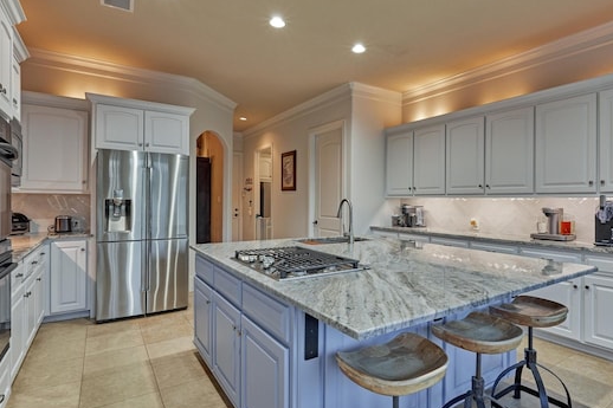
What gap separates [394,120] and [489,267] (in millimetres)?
3527

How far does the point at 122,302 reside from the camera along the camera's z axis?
3773 millimetres

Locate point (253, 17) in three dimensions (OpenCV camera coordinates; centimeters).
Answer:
(-43, -156, 300)

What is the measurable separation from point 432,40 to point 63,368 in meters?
4.12

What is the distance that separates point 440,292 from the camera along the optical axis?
1.39 meters

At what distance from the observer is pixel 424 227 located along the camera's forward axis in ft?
15.1

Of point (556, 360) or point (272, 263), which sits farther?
point (556, 360)

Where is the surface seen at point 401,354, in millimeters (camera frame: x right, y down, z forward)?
(393, 614, 1426)

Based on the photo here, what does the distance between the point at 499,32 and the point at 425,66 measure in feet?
3.16

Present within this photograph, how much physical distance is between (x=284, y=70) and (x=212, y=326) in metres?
3.00

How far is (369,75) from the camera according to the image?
4.28 metres

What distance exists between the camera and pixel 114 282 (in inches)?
146

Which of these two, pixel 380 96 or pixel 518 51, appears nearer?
pixel 518 51

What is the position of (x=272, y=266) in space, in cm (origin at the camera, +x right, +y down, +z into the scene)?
(-16, 32, 181)

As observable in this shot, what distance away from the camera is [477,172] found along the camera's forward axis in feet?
12.1

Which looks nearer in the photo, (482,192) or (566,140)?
(566,140)

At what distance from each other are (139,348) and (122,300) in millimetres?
850

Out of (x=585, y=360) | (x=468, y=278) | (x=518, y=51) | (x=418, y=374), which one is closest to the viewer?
(x=418, y=374)

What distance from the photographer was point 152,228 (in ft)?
12.7

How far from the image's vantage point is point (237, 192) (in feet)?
26.0

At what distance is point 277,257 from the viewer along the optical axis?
2.09 metres

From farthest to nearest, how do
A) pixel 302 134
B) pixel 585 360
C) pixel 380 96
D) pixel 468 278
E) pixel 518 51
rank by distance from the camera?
pixel 302 134 → pixel 380 96 → pixel 518 51 → pixel 585 360 → pixel 468 278

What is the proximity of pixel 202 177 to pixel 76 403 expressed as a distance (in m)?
4.90
